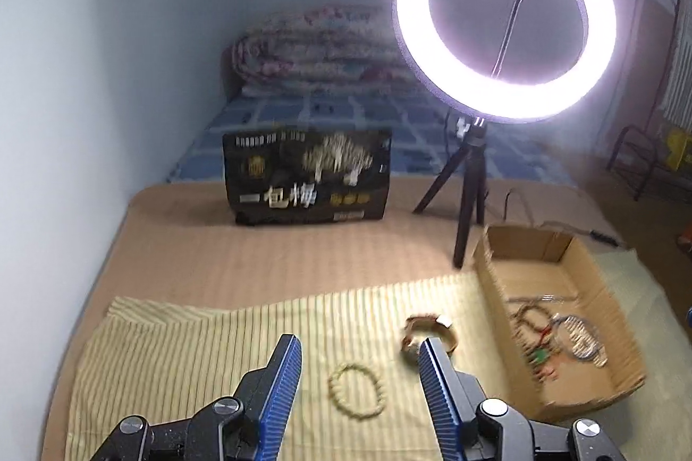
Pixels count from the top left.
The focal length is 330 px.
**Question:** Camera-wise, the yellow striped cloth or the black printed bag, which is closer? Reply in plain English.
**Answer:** The yellow striped cloth, by the look of it.

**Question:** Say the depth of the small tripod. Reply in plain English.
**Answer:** Its depth is about 40.6 cm.

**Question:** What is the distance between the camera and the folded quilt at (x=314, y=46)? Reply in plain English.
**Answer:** Depth: 87.9 cm.

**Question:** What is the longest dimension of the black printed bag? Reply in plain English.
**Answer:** 23.2 cm or so.

